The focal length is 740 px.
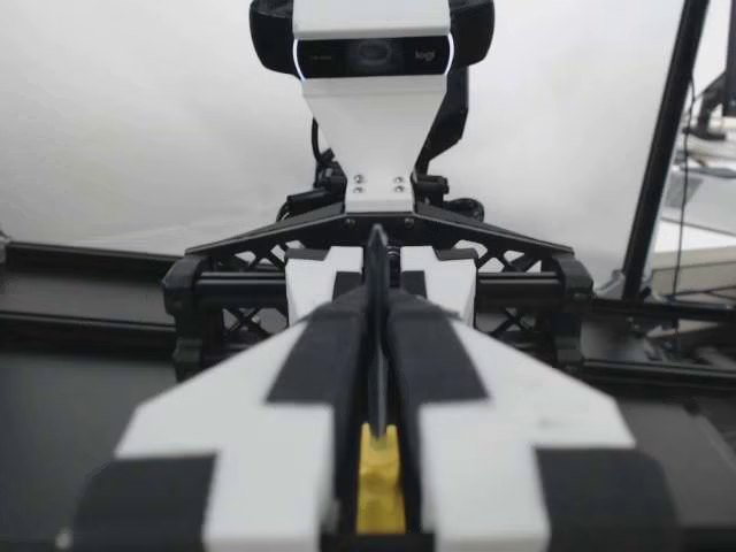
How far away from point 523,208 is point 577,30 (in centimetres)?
20.1

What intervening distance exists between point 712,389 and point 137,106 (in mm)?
668

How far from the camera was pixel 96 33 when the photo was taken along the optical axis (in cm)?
78.1

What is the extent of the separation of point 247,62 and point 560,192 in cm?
38.0

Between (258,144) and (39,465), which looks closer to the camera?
(39,465)

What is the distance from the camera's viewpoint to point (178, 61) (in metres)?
0.811

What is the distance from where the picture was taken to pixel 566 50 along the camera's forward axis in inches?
29.62

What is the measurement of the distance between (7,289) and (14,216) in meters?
0.137

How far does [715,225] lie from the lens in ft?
3.634

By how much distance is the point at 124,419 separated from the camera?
0.548 metres

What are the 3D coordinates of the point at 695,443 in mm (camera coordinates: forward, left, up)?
(590, -245, -138)

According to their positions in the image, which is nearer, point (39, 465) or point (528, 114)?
point (39, 465)

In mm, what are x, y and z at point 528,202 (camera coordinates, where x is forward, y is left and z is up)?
(833, -156, 79)

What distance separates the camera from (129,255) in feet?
2.628

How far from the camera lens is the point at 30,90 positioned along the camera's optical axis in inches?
31.02

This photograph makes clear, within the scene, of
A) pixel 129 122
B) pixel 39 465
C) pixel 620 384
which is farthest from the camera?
pixel 129 122

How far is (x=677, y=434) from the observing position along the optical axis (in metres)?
0.601

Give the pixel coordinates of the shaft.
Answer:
[377, 335]
